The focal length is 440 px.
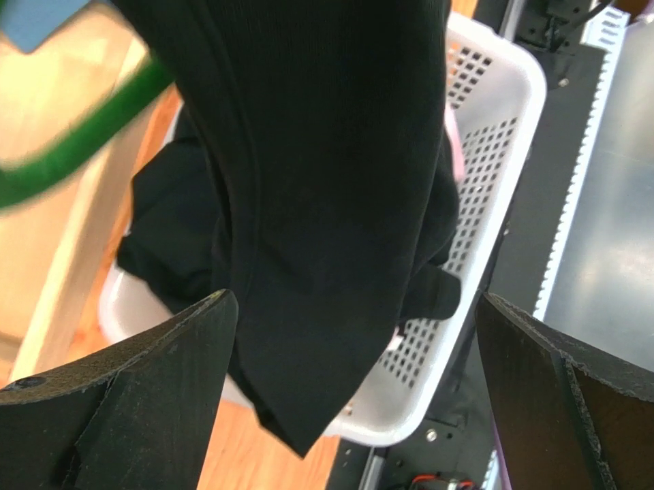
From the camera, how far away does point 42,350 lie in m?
0.39

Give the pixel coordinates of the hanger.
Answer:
(28, 173)

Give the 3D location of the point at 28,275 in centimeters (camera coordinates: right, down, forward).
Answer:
(-28.3, 2.9, 43.8)

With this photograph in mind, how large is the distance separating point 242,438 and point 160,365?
38.7 cm

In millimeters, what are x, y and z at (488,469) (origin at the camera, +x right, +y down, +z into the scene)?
(166, 231, 438)

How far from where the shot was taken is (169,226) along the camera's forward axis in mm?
318

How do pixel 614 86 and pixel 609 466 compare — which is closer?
pixel 609 466

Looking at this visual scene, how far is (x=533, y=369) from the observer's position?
0.10 metres

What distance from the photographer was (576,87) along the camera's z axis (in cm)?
46.1

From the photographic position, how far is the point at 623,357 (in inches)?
17.70

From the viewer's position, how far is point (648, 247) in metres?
0.46

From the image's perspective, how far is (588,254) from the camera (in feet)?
1.49

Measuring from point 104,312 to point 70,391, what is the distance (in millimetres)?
297

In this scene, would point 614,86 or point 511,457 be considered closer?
point 511,457

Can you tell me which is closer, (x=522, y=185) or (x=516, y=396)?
(x=516, y=396)

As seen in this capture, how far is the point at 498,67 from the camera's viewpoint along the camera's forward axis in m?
0.37

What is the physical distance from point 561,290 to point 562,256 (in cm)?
3.6

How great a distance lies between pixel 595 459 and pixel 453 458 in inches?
16.28
